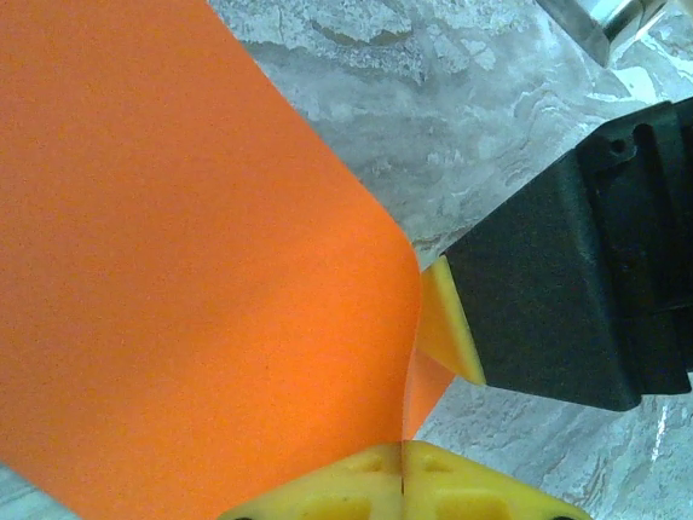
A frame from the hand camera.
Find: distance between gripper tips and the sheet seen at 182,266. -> 76 millimeters
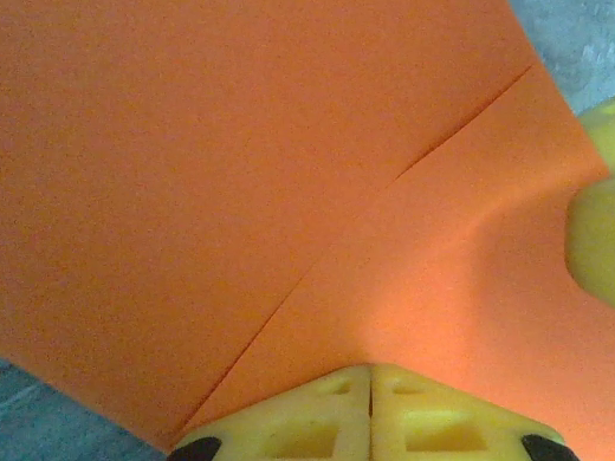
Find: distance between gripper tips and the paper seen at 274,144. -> 53 millimeters
